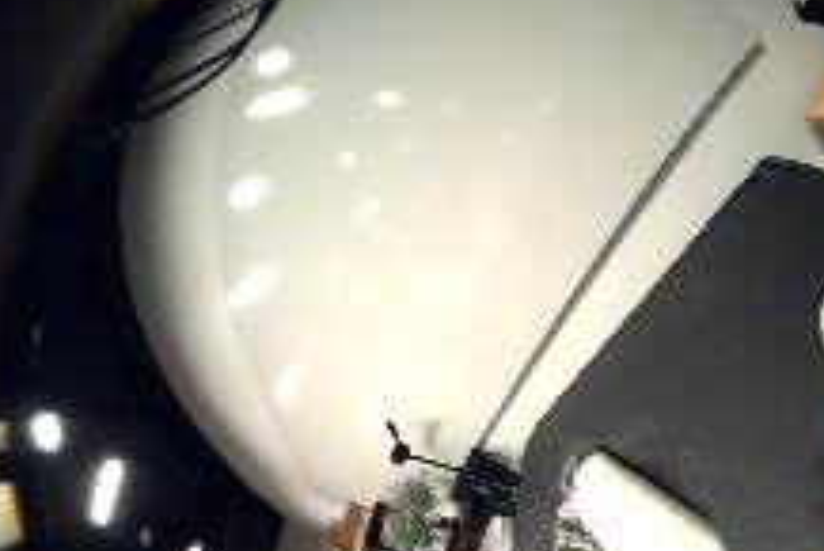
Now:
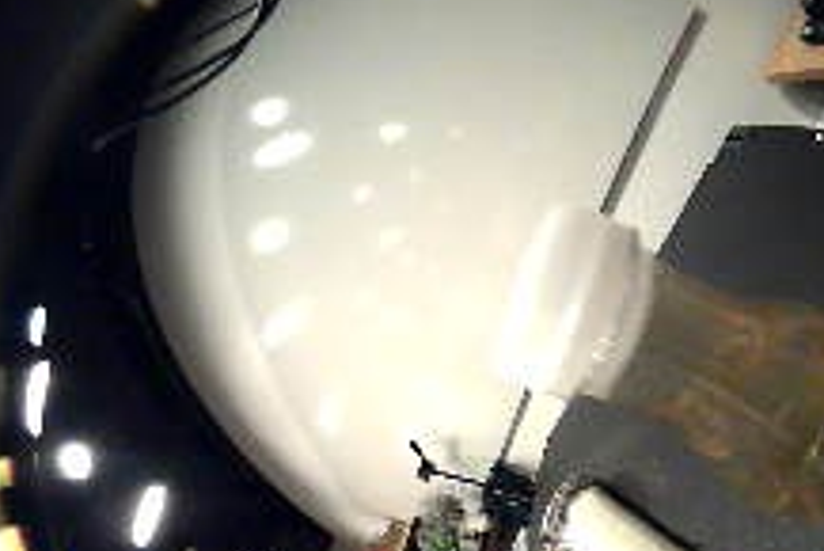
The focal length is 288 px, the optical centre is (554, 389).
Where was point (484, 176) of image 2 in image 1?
[522, 152]
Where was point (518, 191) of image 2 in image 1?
[555, 174]
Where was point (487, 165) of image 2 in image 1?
[529, 141]
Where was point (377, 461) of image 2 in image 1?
[339, 440]
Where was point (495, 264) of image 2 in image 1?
[515, 243]
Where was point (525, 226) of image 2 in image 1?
[555, 209]
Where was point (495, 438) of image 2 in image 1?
[471, 425]
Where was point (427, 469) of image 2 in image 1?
[401, 452]
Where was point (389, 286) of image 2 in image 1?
[391, 253]
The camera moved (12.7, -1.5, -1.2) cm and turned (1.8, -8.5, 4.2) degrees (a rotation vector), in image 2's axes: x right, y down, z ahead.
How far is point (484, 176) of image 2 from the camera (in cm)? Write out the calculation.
In image 1: (522, 152)
Lens distortion: too large to triangulate
Estimated depth ≈ 53.7 cm
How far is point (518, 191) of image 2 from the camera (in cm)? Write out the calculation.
In image 1: (555, 174)
Lens distortion: too large to triangulate
Estimated depth ≈ 55.7 cm
